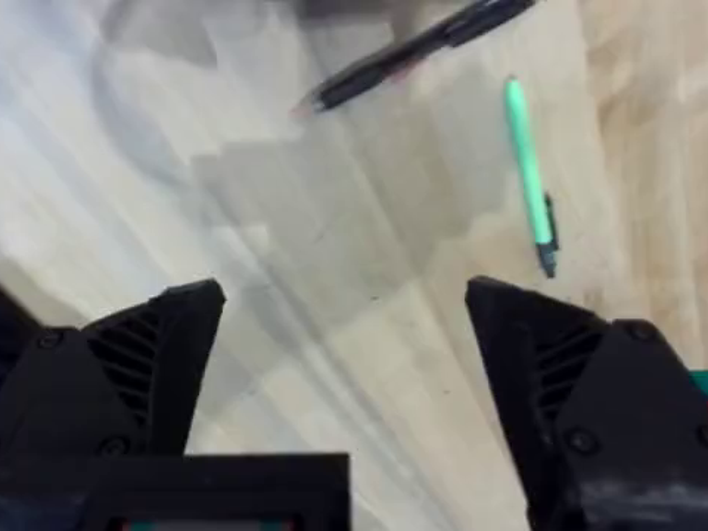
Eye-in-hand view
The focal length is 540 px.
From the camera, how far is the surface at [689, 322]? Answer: 16.9 in.
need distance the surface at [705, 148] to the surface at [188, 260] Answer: 13.2 in.
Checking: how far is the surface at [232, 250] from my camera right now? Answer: 13.7 in.
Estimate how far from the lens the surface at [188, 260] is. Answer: 13.7 in.
